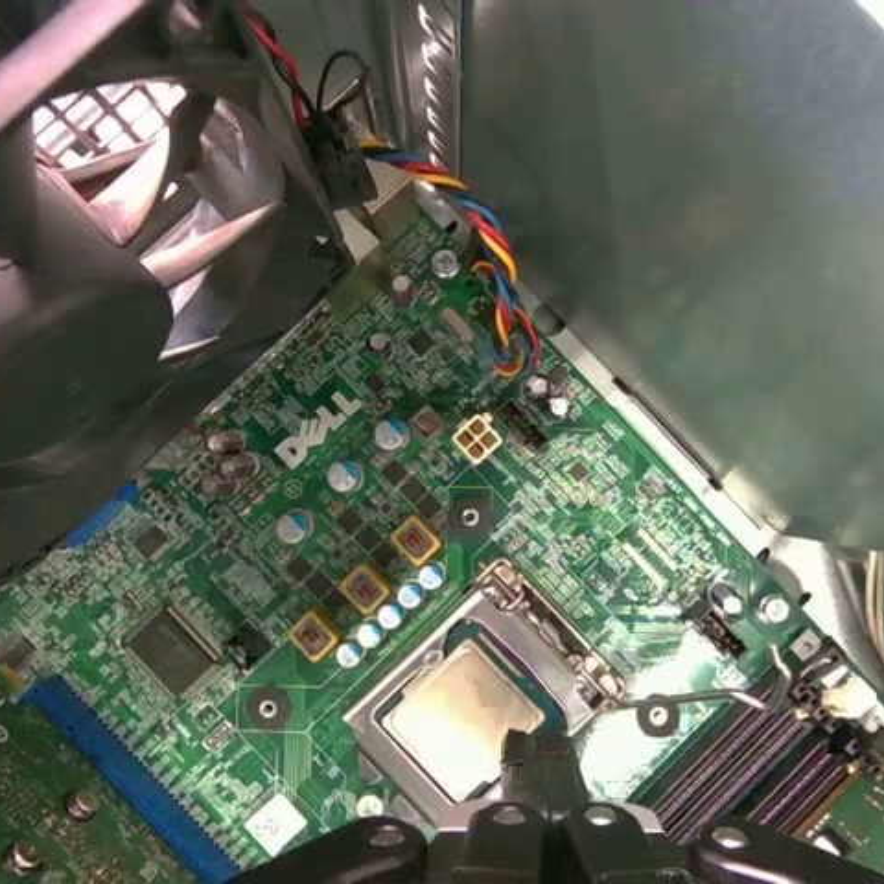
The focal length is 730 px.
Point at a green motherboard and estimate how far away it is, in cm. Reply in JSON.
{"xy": [277, 630], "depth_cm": 19.8}
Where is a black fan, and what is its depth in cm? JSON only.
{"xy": [80, 304], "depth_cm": 9.2}
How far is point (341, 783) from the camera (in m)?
0.197
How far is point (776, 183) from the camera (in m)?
0.092
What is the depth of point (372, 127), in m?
0.184
